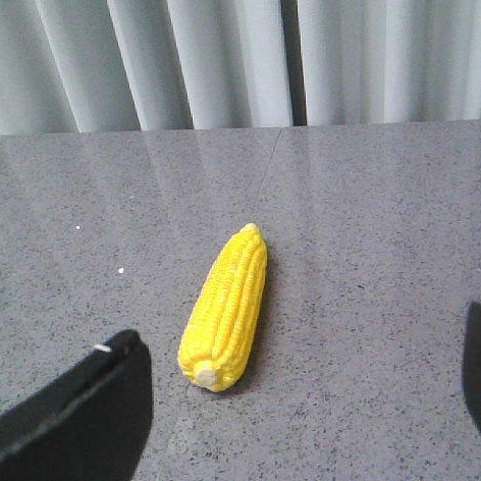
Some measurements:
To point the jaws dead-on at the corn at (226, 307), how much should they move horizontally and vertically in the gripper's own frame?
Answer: Left by 5.8 centimetres and down by 11.3 centimetres.
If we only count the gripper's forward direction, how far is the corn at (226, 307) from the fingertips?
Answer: About 22.2 centimetres.
